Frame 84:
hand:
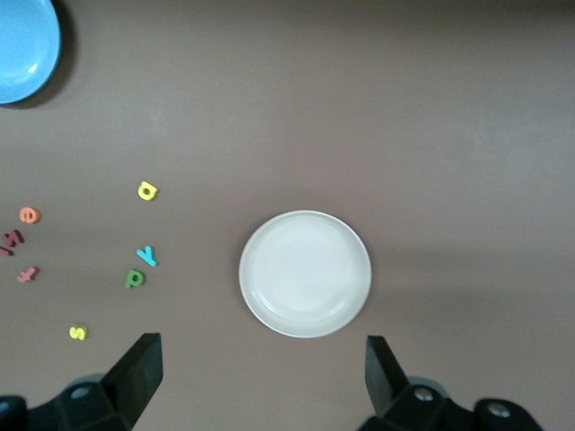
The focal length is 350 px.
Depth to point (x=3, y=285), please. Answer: approx. 56.7 centimetres
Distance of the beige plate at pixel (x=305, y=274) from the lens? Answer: approx. 54.3 centimetres
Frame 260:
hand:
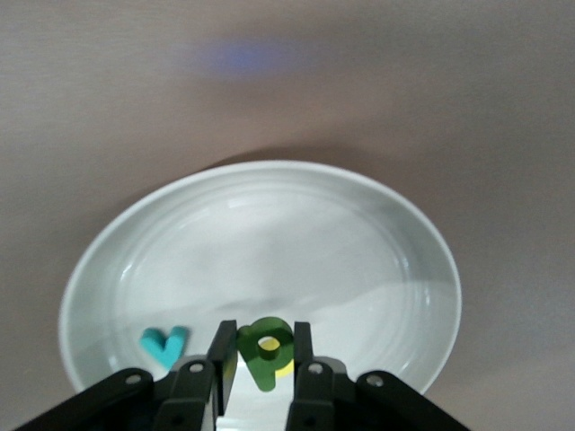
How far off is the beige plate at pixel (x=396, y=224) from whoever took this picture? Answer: approx. 16.4 centimetres
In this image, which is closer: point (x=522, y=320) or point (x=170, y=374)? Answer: point (x=170, y=374)
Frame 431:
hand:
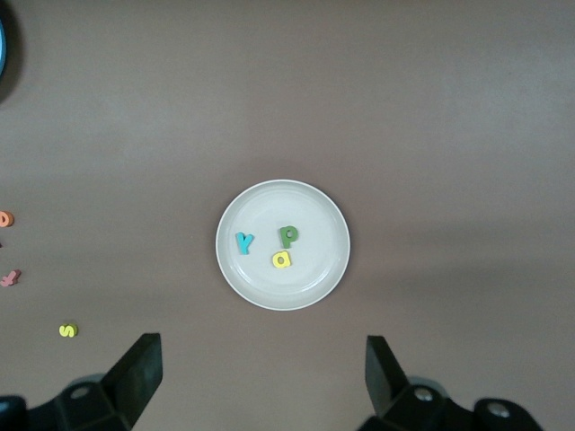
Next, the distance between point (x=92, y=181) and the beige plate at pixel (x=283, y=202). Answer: approx. 29.9 centimetres
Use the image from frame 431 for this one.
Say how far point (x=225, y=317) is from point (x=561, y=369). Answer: approx. 53.5 centimetres
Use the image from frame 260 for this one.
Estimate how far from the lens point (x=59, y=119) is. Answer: approx. 14.4 centimetres
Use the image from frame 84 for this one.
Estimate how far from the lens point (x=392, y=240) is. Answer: approx. 53.6 centimetres
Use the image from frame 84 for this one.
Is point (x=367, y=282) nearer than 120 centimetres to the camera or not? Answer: yep
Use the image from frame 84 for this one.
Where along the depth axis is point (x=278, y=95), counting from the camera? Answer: approx. 51.8 centimetres
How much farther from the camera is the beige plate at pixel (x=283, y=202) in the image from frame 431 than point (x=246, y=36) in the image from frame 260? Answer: 38.1 centimetres
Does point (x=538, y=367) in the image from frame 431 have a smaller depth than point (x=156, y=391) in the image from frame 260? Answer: nope
